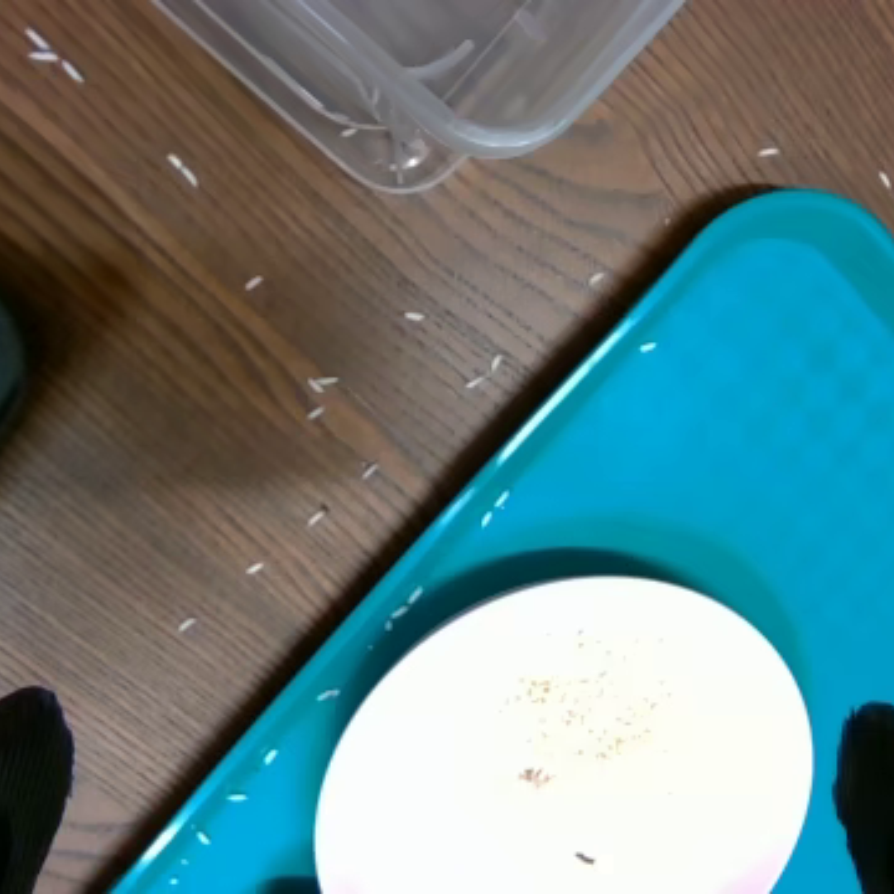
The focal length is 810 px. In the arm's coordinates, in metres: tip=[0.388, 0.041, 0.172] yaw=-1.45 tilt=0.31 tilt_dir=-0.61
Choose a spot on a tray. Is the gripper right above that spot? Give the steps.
Tray: pixel (788, 455)
Spot straight below the gripper: (339, 433)
Gap right in the picture ~ 0.163 m
Gap up in the picture ~ -0.013 m
Picture right, in the arm's axes = (cos(yaw), sin(yaw)) = (cos(-1.45), sin(-1.45)) = (0.121, -0.993)
Picture up, in the arm's axes = (-sin(yaw), cos(yaw)) = (0.993, 0.121)
Move = gap right * picture right + gap up * picture up = 0.163 * (0.121, -0.993) + (-0.013) * (0.993, 0.121) = (0.007, -0.163) m
New position = tip + move = (0.388, 0.041) + (0.007, -0.163) = (0.395, -0.122) m
Distance to move = sqrt(0.007**2 + (-0.163)**2) = 0.163 m
Lined up (within 0.02 m)? 0.163 >= 0.02, so no
